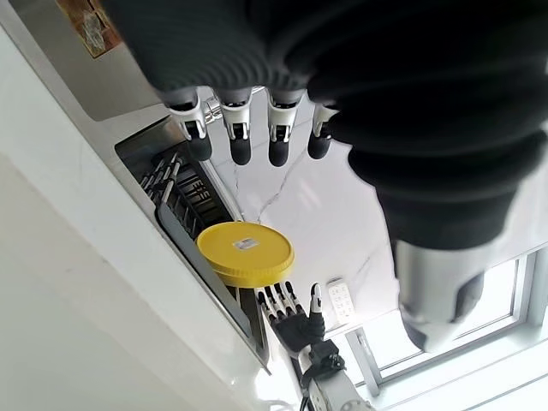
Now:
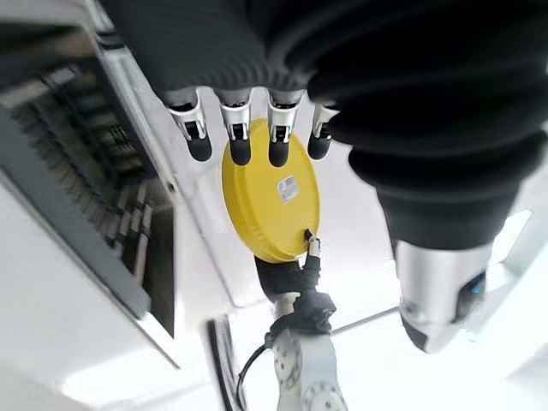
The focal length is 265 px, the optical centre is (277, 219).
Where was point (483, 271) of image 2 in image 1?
on the gripper
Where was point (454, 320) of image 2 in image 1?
on the gripper
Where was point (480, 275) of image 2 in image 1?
on the gripper
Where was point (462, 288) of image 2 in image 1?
on the gripper
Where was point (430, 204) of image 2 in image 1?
on the gripper
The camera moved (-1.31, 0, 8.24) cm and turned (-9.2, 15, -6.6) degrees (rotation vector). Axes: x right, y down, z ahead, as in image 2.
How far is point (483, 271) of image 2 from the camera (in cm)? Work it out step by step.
Same point in image 1: it moves with the camera, so can't triangulate
Estimated depth ≈ 7.3 cm
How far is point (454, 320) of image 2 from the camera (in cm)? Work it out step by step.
Same point in image 1: it moves with the camera, so can't triangulate
Estimated depth ≈ 8.5 cm
